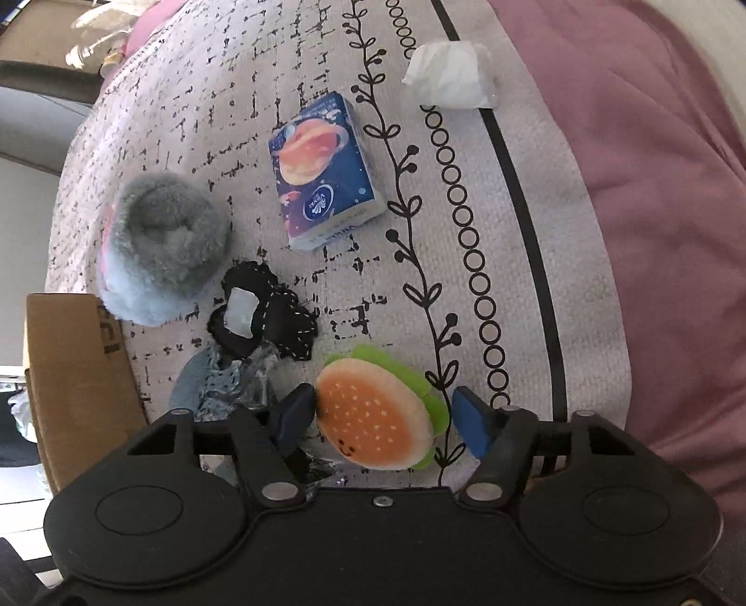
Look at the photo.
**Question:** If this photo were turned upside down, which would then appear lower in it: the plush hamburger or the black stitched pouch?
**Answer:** the black stitched pouch

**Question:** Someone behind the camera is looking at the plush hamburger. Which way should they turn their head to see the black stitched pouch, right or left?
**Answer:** left

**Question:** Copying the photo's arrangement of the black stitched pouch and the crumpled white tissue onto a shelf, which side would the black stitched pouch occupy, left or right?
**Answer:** left

